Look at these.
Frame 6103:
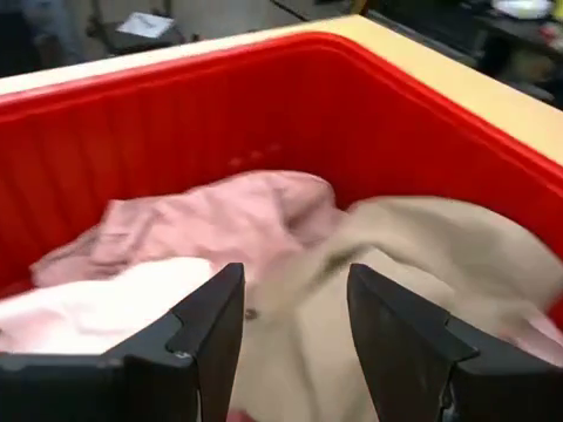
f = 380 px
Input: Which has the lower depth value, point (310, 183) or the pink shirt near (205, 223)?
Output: The pink shirt near (205, 223) is closest.
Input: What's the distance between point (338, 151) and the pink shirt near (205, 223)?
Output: About 8.1 inches apart.
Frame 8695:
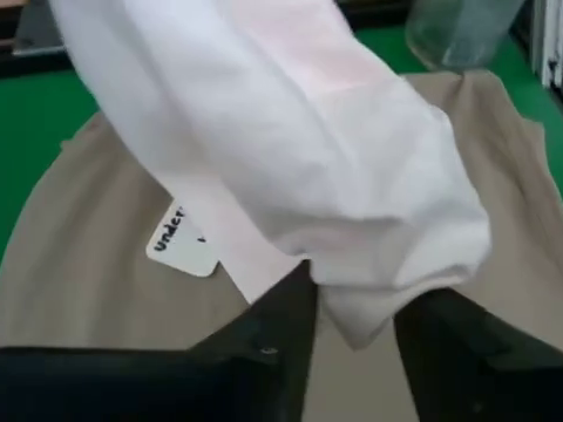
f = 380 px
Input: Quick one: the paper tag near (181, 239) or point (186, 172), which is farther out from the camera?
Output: The paper tag near (181, 239), it's more distant.
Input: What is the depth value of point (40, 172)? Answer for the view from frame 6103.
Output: I'd estimate 12.4 inches.
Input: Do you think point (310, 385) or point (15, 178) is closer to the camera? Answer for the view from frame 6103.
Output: Looks like point (310, 385).
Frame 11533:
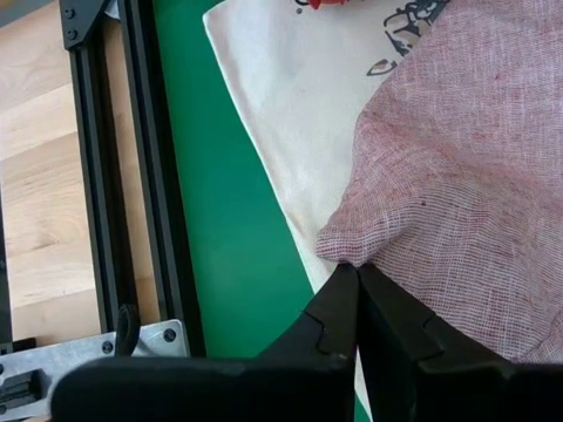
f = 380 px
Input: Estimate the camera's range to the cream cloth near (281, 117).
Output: The depth is 10.8 inches.
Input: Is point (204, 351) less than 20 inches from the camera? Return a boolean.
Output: True
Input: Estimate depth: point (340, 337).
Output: It's about 2.5 inches away.
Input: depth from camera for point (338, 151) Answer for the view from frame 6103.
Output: 19.0 inches.
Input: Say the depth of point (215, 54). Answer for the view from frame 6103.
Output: I'd estimate 14.9 inches.
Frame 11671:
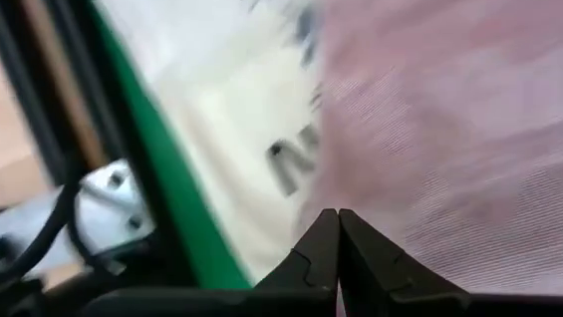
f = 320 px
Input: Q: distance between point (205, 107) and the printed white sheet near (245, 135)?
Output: approx 1.2 inches
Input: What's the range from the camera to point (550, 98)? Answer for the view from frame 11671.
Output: 5.1 inches from the camera.
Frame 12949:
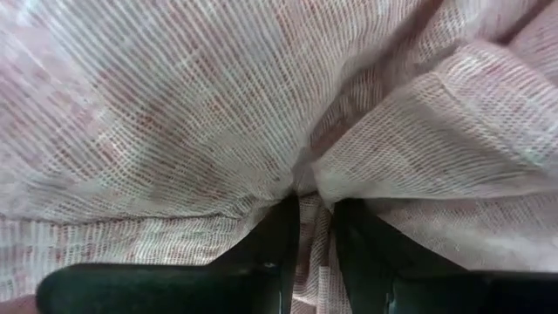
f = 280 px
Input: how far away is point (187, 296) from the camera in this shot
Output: I'd say 1.4 inches.
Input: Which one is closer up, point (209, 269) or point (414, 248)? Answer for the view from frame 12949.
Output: I'd say point (209, 269).
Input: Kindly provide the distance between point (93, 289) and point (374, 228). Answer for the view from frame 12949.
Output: approx 2.5 inches
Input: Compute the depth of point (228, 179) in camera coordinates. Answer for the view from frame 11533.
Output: Maybe 11.2 inches.
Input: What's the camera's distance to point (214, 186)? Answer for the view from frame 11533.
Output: 11.4 inches from the camera.
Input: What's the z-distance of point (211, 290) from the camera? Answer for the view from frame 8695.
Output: Roughly 6.4 inches.
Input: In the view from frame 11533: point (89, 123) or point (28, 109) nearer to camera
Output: Point (89, 123), it seems.
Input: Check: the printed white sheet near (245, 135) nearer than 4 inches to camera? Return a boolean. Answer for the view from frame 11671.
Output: False
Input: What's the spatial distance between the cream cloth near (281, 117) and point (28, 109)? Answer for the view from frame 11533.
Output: They're about 10.2 inches apart.
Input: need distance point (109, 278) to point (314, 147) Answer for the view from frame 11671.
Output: Looks like 5.4 inches.
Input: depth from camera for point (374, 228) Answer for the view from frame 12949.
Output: Looks like 3.0 inches.
